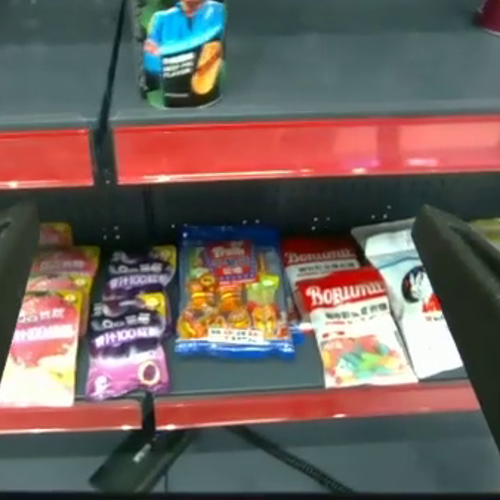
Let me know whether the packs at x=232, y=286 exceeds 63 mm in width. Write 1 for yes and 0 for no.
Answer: 1
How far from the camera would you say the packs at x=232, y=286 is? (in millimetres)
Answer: 708 mm.
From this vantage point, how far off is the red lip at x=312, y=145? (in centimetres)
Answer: 33.8 cm.
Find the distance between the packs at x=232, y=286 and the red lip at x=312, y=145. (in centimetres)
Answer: 39.3 cm.
